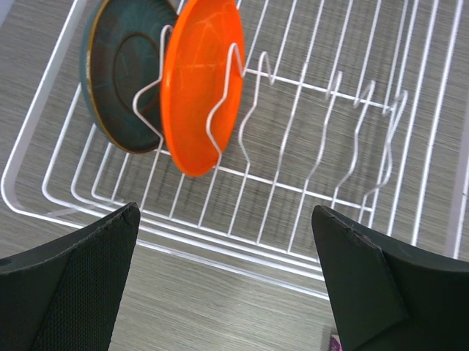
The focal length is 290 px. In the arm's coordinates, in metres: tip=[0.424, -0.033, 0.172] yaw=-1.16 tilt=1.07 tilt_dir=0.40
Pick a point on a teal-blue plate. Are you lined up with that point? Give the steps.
Teal-blue plate: at (117, 81)
Spot straight below the gripper: (226, 222)
Offset right in the picture ≈ -0.089 m
Offset up in the picture ≈ 0.109 m
Picture right, in the arm's axes = (cos(yaw), sin(yaw)) = (cos(-1.16), sin(-1.16)) = (0.399, -0.917)
Picture up, in the arm's axes = (-sin(yaw), cos(yaw)) = (0.917, 0.399)
Move = offset right · picture right + offset up · picture up = -0.089 · (0.399, -0.917) + 0.109 · (0.917, 0.399) = (0.064, 0.125) m
Target = tip + move = (0.424, -0.033) + (0.064, 0.125) = (0.488, 0.092) m
Length of the move = √(0.064² + 0.125²) = 0.140 m
Lined up (within 0.02 m)? 0.140 ≥ 0.02, so no
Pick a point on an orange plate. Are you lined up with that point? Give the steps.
Orange plate: at (201, 81)
Spot straight below the gripper: (226, 222)
Offset right in the picture ≈ -0.022 m
Offset up in the picture ≈ 0.111 m
Picture right, in the arm's axes = (cos(yaw), sin(yaw)) = (cos(-1.16), sin(-1.16)) = (0.399, -0.917)
Picture up, in the arm's axes = (-sin(yaw), cos(yaw)) = (0.917, 0.399)
Move = offset right · picture right + offset up · picture up = -0.022 · (0.399, -0.917) + 0.111 · (0.917, 0.399) = (0.093, 0.064) m
Target = tip + move = (0.424, -0.033) + (0.093, 0.064) = (0.517, 0.031) m
Length of the move = √(0.093² + 0.064²) = 0.113 m
Lined up (within 0.02 m)? 0.113 ≥ 0.02, so no
